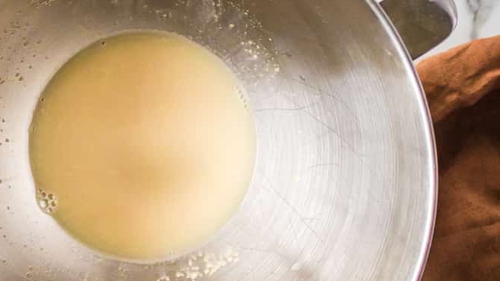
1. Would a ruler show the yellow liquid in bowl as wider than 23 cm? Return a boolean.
False
